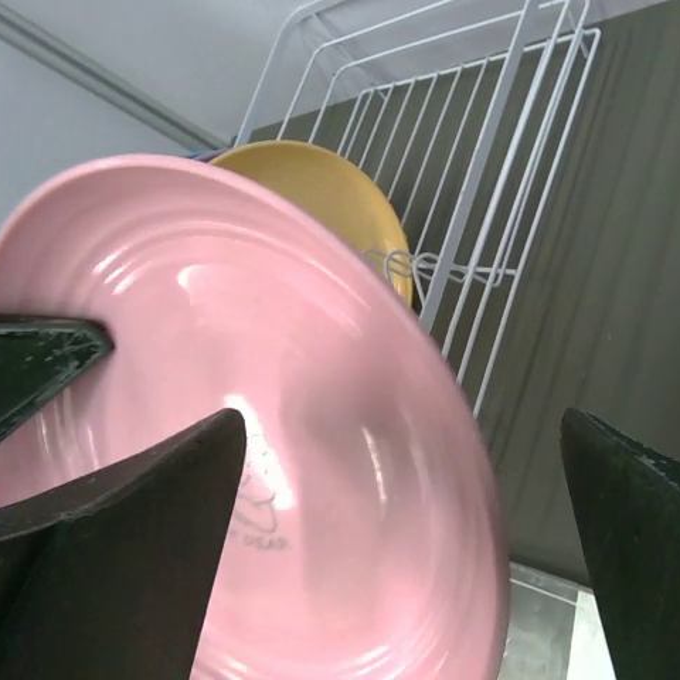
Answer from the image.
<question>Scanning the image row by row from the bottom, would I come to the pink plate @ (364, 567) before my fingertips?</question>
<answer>Yes.</answer>
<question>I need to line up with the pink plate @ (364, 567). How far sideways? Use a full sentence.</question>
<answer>For the fingers to line up with the pink plate, the hand should shift 0.5 inches left.</answer>
